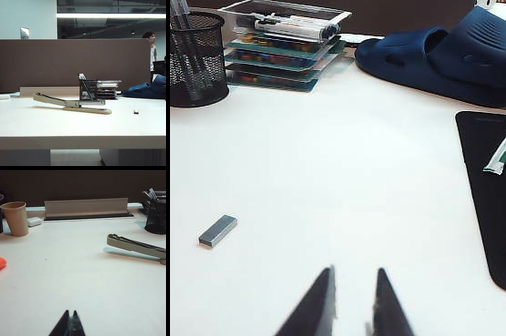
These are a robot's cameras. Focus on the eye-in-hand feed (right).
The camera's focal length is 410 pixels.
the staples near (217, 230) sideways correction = 13.0 centimetres to the left
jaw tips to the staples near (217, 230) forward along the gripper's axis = 16.5 centimetres
